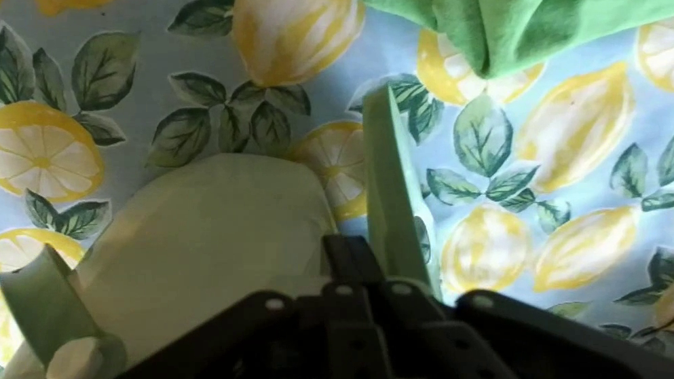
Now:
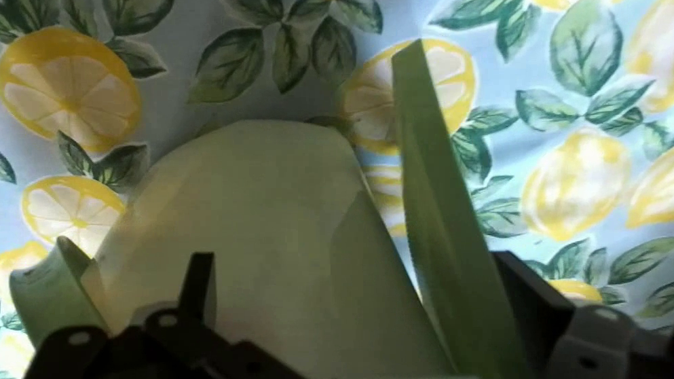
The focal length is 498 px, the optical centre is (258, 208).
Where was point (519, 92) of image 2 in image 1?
[429, 170]
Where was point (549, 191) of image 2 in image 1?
[463, 258]
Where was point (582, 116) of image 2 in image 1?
[483, 194]
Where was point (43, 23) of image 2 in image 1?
[19, 97]
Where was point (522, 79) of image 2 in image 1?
[432, 160]
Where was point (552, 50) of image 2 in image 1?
[456, 137]
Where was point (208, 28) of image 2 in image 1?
[162, 108]
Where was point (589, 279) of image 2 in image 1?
hidden
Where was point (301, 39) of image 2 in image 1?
[242, 117]
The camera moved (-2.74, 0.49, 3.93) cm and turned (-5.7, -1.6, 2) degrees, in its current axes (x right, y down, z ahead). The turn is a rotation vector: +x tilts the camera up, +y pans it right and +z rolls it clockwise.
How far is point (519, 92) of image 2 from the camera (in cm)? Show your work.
In image 1: (429, 170)
Lens distortion: small
Corrected for the turn = (429, 170) rotated by (5.7, 1.6, -2) degrees = (445, 113)
Shift in x = 445 - 519 = -74 px
Pixels from centre = 445 - 258 = 187 px
Depth = (focal length * move right - pixels from centre * move ahead) / shift = (498 * (-2.74) - 187 * 3.93) / (-74) = (-1364.52 - 734.91) / (-74) = -2099.43 / (-74) = 28.4 cm
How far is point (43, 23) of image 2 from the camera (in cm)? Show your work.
In image 1: (19, 97)
Lens distortion: small
Corrected for the turn = (19, 97) rotated by (5.7, 1.6, -2) degrees = (25, 54)
Shift in y = 54 - 23 = 31 px
Pixels from centre = 54 - 208 = -154 px
Depth = (focal length * move down - pixels from centre * move ahead) / shift = (498 * 0.49 - (-154) * 3.93) / 31 = (244.02 - (-605.22)) / 31 = 849.24 / 31 = 27.4 cm
